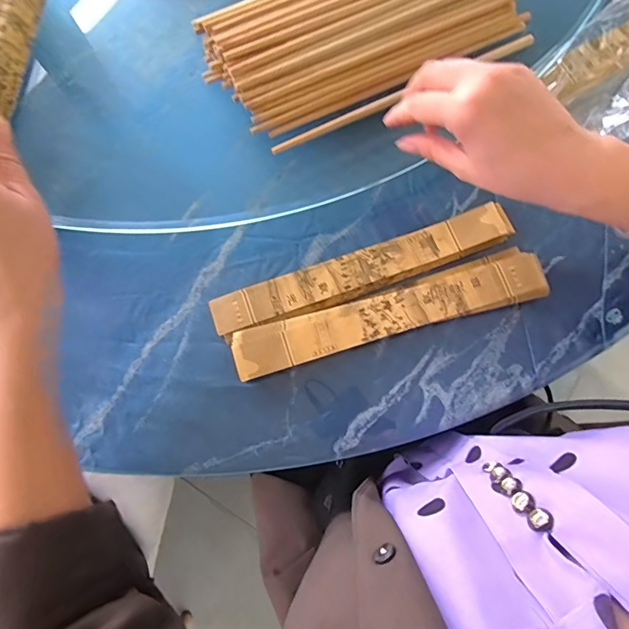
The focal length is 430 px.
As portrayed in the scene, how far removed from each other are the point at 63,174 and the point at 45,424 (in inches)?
8.97

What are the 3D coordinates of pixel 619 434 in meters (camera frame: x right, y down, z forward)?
(0.172, 0.068, 0.246)

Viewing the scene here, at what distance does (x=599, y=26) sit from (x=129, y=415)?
59.1 centimetres

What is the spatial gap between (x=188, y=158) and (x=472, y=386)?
0.34 meters

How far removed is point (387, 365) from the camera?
0.37 m

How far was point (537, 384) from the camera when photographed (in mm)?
366

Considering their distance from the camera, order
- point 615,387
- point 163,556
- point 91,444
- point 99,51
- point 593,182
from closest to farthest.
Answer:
point 593,182
point 91,444
point 99,51
point 615,387
point 163,556

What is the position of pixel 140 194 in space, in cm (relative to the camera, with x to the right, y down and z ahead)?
(-16.0, -11.1, 40.2)

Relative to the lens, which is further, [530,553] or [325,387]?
[325,387]

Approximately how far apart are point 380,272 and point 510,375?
0.14 metres

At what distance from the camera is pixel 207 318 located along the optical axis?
382mm

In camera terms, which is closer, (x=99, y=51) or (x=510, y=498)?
(x=510, y=498)

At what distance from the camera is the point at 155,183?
409 millimetres

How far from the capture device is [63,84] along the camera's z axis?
0.41m

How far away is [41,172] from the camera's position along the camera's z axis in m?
0.38

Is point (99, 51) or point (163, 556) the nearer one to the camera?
point (99, 51)

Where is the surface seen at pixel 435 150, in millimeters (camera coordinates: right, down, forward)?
(89, -120, 319)

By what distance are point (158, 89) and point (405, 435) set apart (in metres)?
0.40

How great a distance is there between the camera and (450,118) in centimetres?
27.9

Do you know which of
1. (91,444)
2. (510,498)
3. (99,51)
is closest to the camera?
(510,498)

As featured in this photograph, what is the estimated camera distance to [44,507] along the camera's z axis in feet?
0.89

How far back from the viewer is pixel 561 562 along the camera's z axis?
0.653ft

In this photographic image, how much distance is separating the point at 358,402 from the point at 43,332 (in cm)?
23.8
